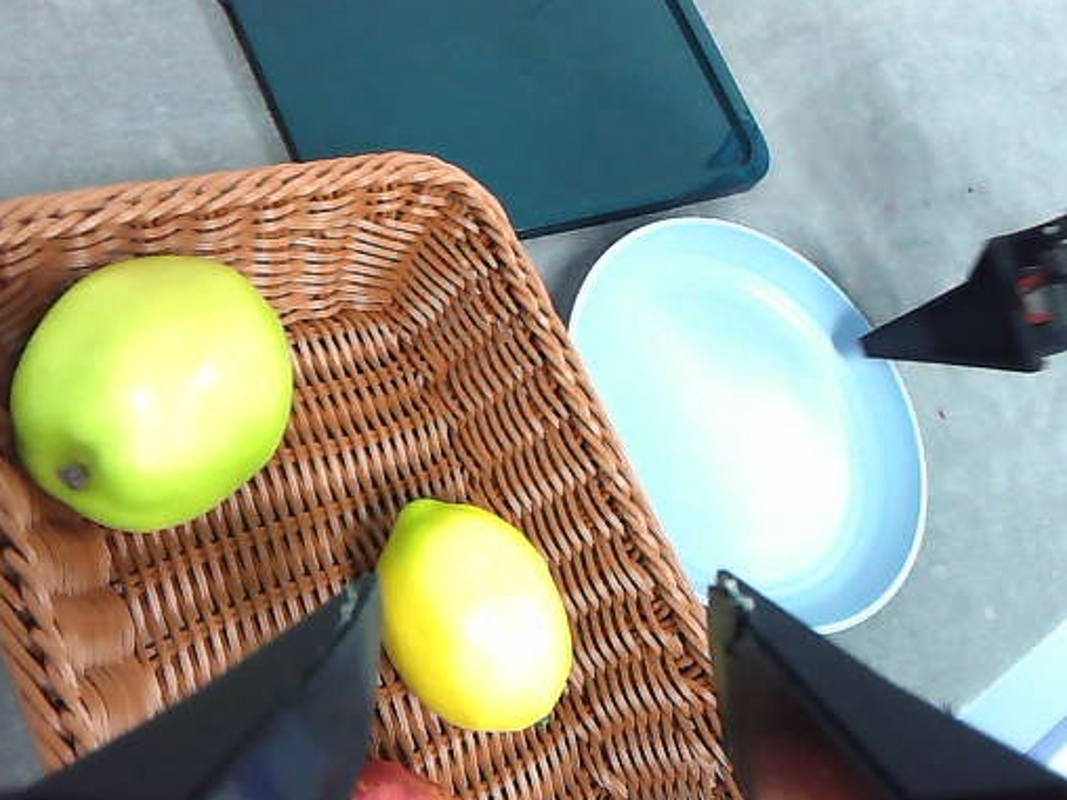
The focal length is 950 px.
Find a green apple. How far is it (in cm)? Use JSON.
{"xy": [154, 391], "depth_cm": 25.4}
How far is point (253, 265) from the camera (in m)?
0.333
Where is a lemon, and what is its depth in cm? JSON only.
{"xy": [473, 612], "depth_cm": 28.9}
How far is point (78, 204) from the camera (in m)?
0.283
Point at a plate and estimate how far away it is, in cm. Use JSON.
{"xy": [763, 433], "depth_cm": 46.8}
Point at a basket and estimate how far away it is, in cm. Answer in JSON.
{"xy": [490, 265], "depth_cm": 35.5}
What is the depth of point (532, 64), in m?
0.481
